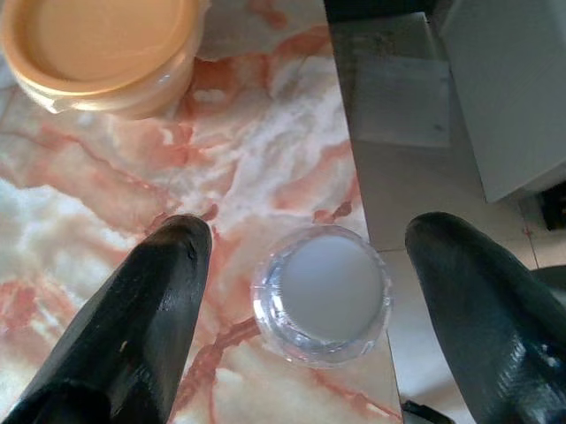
Q: In this picture, how far from the camera is point (282, 26)? [inches]
A: approx. 11.0 inches
Q: Give me the direct distance from point (70, 179) to point (496, 208). [inches]
A: approx. 39.0 inches
Q: Could you check which is nearer to the camera, point (225, 202) or point (241, 24)?
A: point (225, 202)
Q: How far is point (263, 77) from where the picture was taken? [inches]
A: approx. 10.6 inches
